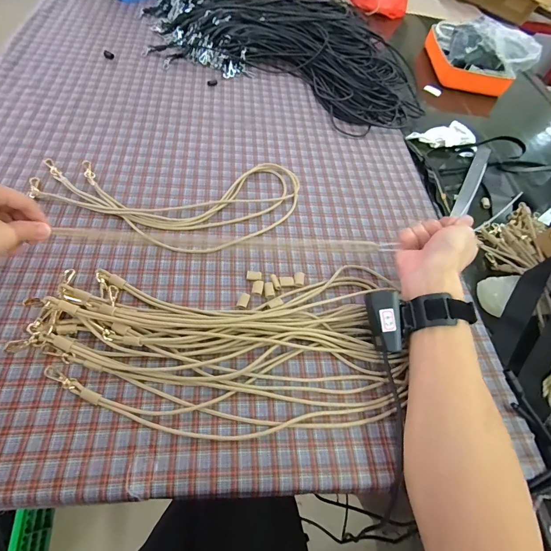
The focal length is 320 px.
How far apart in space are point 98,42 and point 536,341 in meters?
1.011

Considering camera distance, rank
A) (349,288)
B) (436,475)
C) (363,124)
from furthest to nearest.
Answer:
(363,124) > (349,288) > (436,475)

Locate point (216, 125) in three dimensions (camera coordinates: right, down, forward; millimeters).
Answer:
(-114, -286, 624)

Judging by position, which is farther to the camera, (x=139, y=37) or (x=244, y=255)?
(x=139, y=37)

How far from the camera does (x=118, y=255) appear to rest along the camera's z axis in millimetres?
432

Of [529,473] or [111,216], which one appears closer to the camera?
[529,473]

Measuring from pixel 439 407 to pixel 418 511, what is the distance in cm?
9.7

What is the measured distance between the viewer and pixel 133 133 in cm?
57.5

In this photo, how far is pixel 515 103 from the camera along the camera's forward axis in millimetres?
1216

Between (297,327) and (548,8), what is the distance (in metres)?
1.683

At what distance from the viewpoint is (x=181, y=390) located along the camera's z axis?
1.136 ft

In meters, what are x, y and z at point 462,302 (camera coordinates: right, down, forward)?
(0.198, 0.030, 0.353)

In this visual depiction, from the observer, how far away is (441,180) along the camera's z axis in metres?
0.684

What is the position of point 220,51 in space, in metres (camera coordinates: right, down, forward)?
(-0.126, -0.494, 0.728)

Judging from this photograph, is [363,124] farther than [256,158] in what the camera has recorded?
Yes

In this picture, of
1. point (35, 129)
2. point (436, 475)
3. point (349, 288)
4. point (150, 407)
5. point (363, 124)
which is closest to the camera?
point (436, 475)

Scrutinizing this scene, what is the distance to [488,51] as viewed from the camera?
35.88 inches

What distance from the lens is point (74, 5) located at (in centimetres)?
81.1

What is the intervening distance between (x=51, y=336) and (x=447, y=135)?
83.2cm

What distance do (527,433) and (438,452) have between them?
6.04 inches

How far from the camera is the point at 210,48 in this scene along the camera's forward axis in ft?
2.386

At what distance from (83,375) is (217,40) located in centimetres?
74.3

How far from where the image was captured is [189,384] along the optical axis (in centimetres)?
35.0
